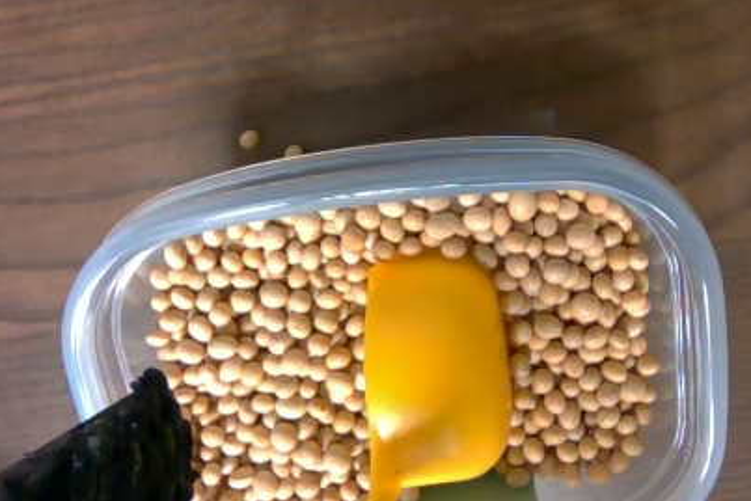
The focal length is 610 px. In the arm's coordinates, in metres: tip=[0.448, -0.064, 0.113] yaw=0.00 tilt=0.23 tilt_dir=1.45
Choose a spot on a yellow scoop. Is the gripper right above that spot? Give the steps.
Yellow scoop: pixel (438, 380)
Where the gripper would land: (457, 277)
Error right in the picture ≈ -0.005 m
Error up in the picture ≈ -0.024 m
Picture right, in the arm's axes = (cos(yaw), sin(yaw)) = (cos(0.00), sin(0.00)) = (1.000, 0.000)
Picture up, in the arm's axes = (-sin(yaw), cos(yaw)) = (0.000, 1.000)
Move = error right · picture right + error up · picture up = -0.005 · (1.000, 0.000) + (-0.024) · (0.000, 1.000) = (-0.005, -0.024) m
New position = tip + move = (0.448, -0.064) + (-0.005, -0.024) = (0.443, -0.088) m
Length of the move = √((-0.005)² + (-0.024)²) = 0.025 m
Lined up (within 0.02 m)? 0.025 ≥ 0.02, so no
